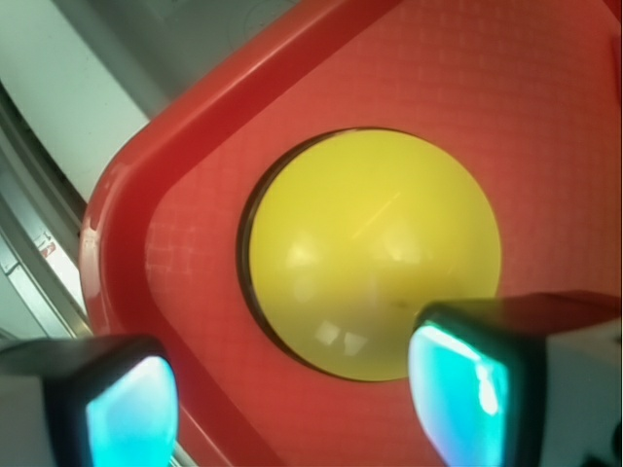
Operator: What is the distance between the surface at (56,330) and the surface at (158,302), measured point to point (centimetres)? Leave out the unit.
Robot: 3.7
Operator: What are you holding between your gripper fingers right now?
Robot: Nothing
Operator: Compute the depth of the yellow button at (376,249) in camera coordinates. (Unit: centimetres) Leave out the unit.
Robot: 8.2
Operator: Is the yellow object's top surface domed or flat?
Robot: Domed
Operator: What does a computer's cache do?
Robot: It keeps frequently used data close at hand so it can be accessed faster.
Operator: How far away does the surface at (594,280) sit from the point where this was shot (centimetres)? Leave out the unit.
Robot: 11.5
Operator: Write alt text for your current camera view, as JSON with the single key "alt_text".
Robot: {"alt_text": "A round yellow dome with a dark rim on a red tray, seen between two gripper fingers with glowing blue-green tips."}
